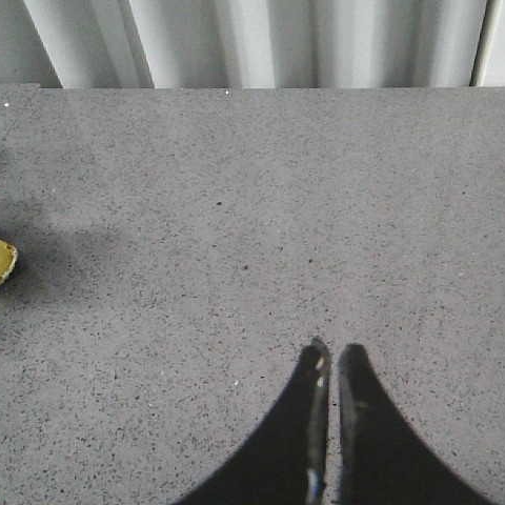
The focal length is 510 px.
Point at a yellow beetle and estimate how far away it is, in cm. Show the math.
Pixel: (2, 253)
Edge pixels: (3, 241), (3, 281)
Span in the image = 281 - 241 = 40 px
Real span ≈ 3.7 cm
Depth = focal length * real span / span in the image = 510 * 3.7 / 40 = 47.2 cm
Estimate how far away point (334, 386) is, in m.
0.09
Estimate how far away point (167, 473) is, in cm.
35.4
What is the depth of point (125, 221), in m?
0.51
